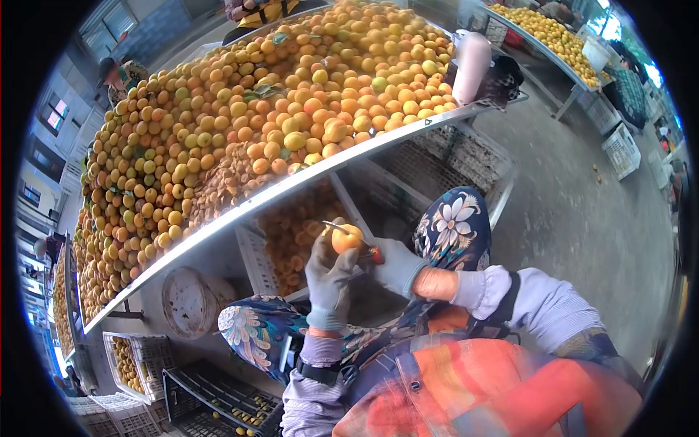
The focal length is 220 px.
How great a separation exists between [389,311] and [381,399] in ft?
1.916

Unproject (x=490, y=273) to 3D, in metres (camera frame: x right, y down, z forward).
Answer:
(0.184, 0.065, 0.262)

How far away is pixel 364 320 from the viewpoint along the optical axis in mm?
804

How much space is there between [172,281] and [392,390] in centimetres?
85.8

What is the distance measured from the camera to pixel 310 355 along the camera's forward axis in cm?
26.9

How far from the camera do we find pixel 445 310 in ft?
1.245

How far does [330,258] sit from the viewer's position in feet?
0.991

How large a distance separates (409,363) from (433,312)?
0.166 metres

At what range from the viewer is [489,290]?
0.248m

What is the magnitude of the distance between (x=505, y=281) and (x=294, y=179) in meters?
0.400

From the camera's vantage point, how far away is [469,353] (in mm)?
216

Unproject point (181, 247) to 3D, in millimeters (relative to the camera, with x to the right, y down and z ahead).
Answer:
(-417, 53, 413)

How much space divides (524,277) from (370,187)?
2.246 feet

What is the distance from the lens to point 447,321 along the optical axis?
35.7 cm

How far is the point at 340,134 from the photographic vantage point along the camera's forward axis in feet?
1.434

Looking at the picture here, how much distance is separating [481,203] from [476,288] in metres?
0.186

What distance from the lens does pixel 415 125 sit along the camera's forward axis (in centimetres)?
44.1

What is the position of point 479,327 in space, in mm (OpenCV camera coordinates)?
(179, 147, 265)
